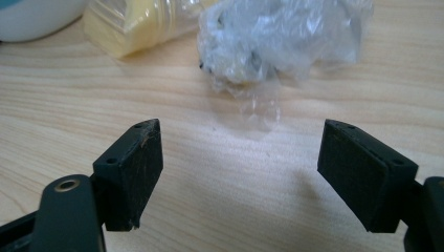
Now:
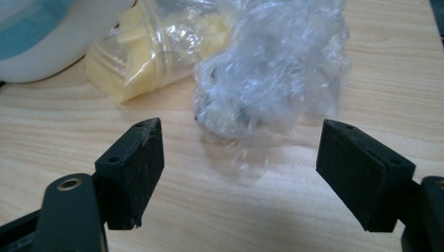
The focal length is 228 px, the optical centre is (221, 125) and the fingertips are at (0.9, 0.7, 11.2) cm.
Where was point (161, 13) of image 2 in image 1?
out of view
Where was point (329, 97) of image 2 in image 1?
[349, 38]
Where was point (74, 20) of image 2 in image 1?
out of view
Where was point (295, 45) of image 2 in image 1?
out of view
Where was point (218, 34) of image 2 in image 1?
out of view
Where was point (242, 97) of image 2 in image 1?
[252, 37]
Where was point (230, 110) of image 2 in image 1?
[239, 53]
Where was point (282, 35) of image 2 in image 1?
out of view
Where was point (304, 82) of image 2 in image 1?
[322, 16]
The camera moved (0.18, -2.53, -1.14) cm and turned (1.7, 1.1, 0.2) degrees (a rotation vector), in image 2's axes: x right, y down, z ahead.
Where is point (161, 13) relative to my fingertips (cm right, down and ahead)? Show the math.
In image 1: out of view, so can't triangulate
Depth by eye ≈ 17.6 cm
Right of the camera = (x − centre x) × depth ÷ focal length = (161 − 221) × 17.6 ÷ 228 = -4.6 cm
Down from the camera = (y − centre y) × depth ÷ focal length = (13 − 125) × 17.6 ÷ 228 = -8.6 cm
From the fingertips = (right, down, depth) − fingertips = (-4.6, -8.6, 17.6) − (0.9, 0.7, 11.2) = (-5.5, -9.3, 6.4) cm
Between the fingers? no
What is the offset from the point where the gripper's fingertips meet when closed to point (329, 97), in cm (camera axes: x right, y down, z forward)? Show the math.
In image 1: (349, 38)
Lens distortion: small
Corrected for the turn = (349, 38) rotated by (-1.7, -1.1, -0.2) degrees = (342, 46)
Disparity in y = 46 − 97 = -51 px
Pixels from centre = 46 − 125 = -79 px
Depth = (focal length × move down − pixels from centre × move ahead) ÷ disparity = (228 × (-2.53) − (-79) × (-1.14)) ÷ (-51) = (-576.84 − 90.06) ÷ (-51) = -666.9 ÷ (-51) = 13.1 cm
Right of the camera = (x − centre x) × depth ÷ focal length = (329 − 221) × 13.1 ÷ 228 = 6.2 cm
Down from the camera = (y − centre y) × depth ÷ focal length = (97 − 125) × 13.1 ÷ 228 = -1.6 cm
From the fingertips = (right, down, depth) − fingertips = (6.2, -1.6, 13.1) − (0.9, 0.7, 11.2) = (5.3, -2.3, 1.9) cm
Between the fingers? no
